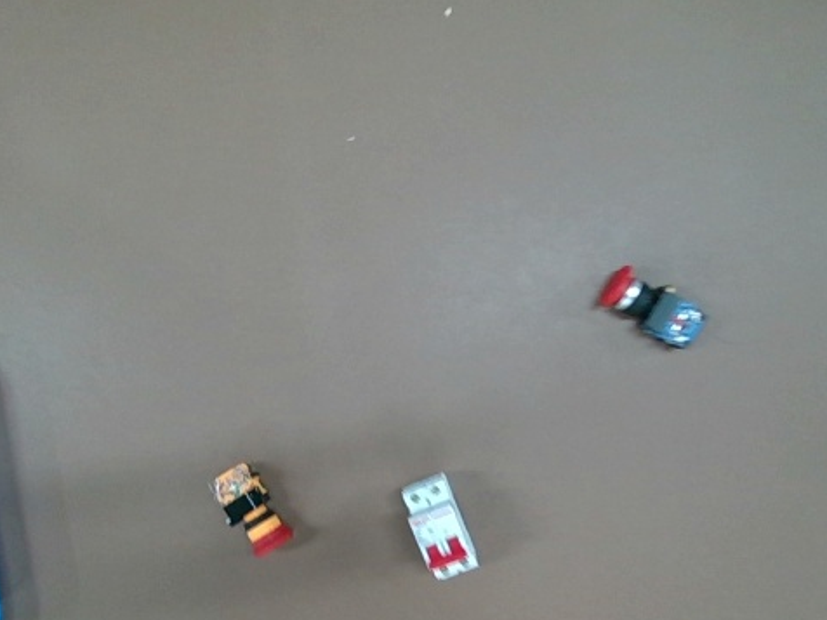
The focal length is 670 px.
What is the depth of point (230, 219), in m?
0.56
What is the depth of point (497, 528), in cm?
58.3
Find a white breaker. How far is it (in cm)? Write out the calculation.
Position in the image: (438, 527)
Endpoints: (420, 482), (457, 574)
Span in the image = √((457 - 420)² + (574 - 482)²) = 99 px
Physical span ≈ 7.7 cm
Distance from the camera = focal length × physical span / span in the image = 670 × 7.7 / 99 = 52.1 cm
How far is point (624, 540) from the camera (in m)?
0.58
